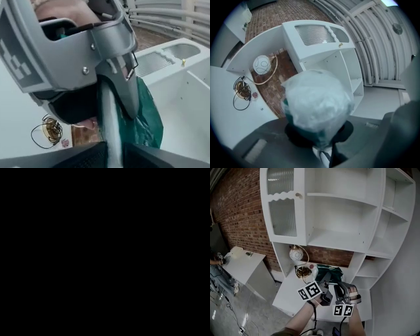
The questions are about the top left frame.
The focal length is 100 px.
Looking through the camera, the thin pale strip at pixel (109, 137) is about 89 millimeters away.
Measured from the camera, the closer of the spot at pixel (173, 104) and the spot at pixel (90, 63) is the spot at pixel (90, 63).
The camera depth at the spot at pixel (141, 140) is 119 millimeters.
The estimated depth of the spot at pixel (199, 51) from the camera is 428 millimeters.
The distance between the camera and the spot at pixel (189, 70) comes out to 377 millimeters.
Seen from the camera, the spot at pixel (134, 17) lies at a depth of 2144 millimeters.
